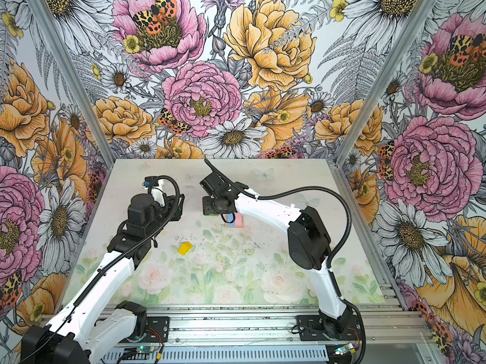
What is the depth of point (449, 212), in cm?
69.7
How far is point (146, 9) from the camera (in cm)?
76.9
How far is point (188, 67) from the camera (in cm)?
90.5
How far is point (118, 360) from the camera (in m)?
0.700
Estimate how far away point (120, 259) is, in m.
0.511
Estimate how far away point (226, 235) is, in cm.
96.8
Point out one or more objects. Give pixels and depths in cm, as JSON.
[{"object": "yellow wood block", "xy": [186, 246], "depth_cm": 91.9}, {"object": "aluminium rail frame", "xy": [214, 323], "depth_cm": 78.8}]
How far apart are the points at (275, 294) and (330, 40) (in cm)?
91.7
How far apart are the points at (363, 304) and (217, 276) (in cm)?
51.6
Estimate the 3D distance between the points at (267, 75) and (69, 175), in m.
0.859
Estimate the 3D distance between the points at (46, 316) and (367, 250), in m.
1.182
